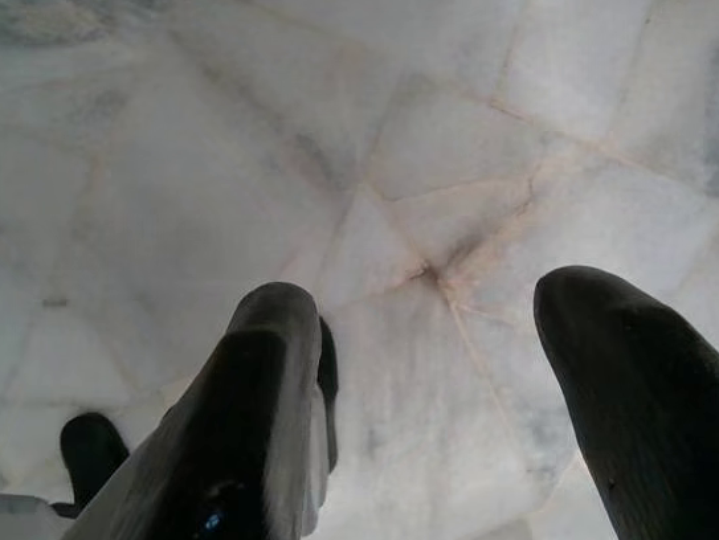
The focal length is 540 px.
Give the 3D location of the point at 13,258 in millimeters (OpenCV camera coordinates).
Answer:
(-427, -14, 663)

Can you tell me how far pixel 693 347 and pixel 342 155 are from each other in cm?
60.7

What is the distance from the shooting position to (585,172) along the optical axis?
64.9cm

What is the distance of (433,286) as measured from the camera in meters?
0.651

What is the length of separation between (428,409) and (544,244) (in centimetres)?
24.7

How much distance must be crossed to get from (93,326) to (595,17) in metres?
0.724

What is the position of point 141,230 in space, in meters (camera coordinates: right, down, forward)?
(-0.268, -0.047, 0.658)

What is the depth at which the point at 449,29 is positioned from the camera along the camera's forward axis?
0.654 meters

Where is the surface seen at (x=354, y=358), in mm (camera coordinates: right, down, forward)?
(-6, 109, 654)

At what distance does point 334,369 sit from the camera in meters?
0.655

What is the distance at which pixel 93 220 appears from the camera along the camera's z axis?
2.165ft

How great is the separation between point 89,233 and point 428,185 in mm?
420

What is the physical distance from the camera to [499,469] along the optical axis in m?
0.652

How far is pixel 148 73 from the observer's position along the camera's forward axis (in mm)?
662

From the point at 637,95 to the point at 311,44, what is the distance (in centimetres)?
40.4

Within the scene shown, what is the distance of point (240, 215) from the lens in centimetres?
65.5

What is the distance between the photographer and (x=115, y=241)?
2.161ft

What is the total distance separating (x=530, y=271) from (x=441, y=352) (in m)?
0.146
